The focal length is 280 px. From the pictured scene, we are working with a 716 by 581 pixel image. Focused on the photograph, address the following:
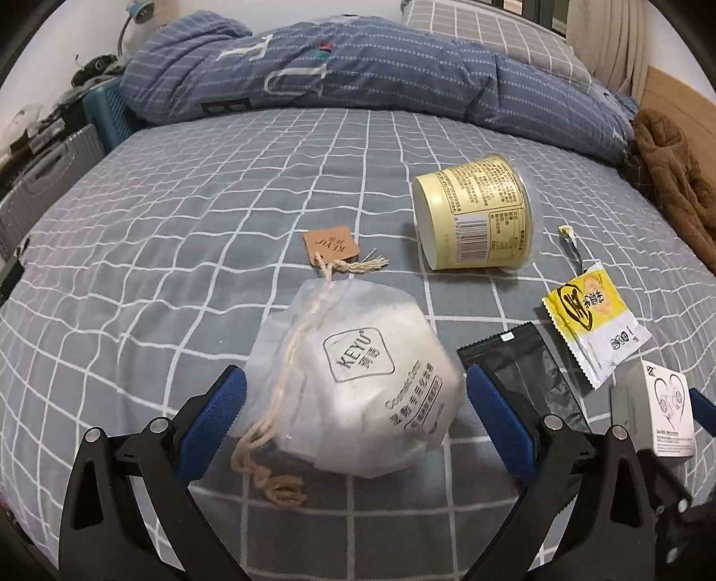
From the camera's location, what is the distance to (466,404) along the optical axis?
0.127m

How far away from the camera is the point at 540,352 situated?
0.139 metres

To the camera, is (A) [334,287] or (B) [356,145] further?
(B) [356,145]

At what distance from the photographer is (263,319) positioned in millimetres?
153

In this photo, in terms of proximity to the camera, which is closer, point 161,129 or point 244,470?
point 244,470

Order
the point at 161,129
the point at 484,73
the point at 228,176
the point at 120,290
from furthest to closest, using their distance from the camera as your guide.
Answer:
the point at 161,129 > the point at 484,73 > the point at 228,176 > the point at 120,290

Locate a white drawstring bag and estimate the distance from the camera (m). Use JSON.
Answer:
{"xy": [358, 385], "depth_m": 0.094}

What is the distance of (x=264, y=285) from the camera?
0.170 meters

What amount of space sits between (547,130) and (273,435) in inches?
31.42

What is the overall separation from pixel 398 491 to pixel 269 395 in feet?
0.240

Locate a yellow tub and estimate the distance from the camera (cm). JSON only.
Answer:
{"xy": [477, 212], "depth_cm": 13.9}

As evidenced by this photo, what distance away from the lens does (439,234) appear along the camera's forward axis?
14.8 cm

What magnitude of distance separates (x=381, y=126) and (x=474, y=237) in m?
0.400

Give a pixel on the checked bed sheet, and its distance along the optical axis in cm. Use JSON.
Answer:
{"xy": [179, 224], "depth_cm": 21.8}

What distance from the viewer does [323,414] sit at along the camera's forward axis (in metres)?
0.092

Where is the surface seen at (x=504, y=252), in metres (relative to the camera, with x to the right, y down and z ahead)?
(0.090, -0.025, 0.149)

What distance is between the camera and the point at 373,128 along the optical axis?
42.5 cm

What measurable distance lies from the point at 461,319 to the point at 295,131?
0.429 meters

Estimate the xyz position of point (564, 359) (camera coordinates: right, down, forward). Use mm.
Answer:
(136, 43, 138)

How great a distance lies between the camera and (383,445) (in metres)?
0.090
